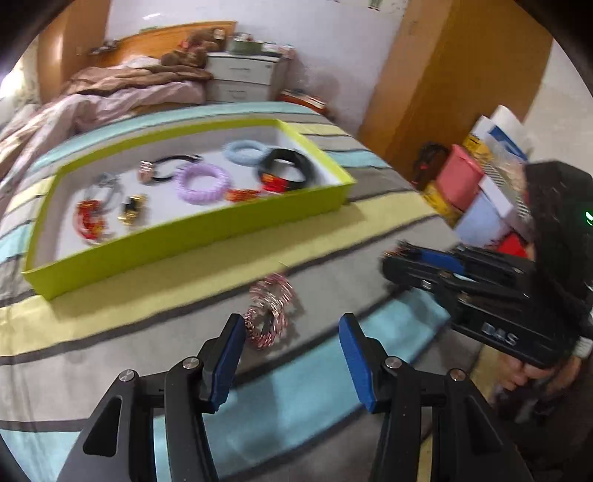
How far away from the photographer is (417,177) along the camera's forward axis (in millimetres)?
875

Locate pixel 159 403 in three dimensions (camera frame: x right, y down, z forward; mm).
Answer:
(-49, 53, 61)

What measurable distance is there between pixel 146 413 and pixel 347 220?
206mm

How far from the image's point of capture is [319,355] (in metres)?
0.127

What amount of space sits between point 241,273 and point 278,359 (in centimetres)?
6.2

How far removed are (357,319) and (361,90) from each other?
5.609 feet

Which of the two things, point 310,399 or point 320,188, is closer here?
point 310,399

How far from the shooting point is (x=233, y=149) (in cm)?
23.3

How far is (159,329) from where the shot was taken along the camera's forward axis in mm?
113

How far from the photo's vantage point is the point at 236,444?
85 millimetres

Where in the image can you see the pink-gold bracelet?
(269, 315)

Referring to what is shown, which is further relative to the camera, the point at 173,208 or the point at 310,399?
the point at 173,208

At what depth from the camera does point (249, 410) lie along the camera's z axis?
9.9 centimetres

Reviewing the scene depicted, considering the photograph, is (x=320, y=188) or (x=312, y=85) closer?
(x=320, y=188)

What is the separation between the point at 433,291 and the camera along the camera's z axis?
4.88 inches

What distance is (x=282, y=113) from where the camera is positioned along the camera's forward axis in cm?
36.0

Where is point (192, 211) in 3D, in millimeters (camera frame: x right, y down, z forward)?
(-82, -38, 168)

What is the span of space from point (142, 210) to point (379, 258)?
20.7 centimetres
